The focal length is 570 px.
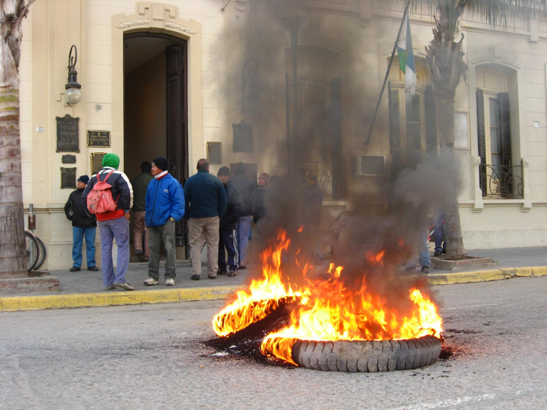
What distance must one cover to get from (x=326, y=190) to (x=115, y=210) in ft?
10.9

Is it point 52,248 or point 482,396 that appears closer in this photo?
point 482,396

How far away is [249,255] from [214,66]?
238 centimetres

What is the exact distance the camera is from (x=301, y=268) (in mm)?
4613

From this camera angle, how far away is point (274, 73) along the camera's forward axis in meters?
4.97

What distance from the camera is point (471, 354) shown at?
4074mm

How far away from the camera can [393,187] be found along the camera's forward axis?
4.27 metres

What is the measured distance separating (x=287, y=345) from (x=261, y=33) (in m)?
2.68

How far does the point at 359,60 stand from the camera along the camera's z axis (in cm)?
454

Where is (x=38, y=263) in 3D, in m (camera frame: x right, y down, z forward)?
(-3.75, 0.94, 9.15)

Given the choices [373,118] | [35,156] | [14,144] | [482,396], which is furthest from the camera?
[35,156]

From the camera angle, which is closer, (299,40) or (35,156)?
(299,40)

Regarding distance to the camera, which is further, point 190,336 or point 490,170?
point 490,170

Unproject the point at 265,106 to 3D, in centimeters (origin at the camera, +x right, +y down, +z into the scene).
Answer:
(-7, -86, 504)

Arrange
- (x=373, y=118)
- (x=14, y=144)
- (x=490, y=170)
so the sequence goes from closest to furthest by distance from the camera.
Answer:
(x=373, y=118), (x=14, y=144), (x=490, y=170)

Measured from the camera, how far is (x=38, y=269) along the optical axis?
30.3 feet

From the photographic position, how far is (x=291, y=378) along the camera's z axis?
354 cm

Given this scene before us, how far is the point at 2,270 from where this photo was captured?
7137 mm

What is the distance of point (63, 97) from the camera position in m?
9.42

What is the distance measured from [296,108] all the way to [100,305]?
11.6 feet

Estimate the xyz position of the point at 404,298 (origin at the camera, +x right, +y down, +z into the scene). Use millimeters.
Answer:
(934, 670, 4090)

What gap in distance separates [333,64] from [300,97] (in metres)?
0.41

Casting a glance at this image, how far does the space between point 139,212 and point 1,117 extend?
11.4 ft
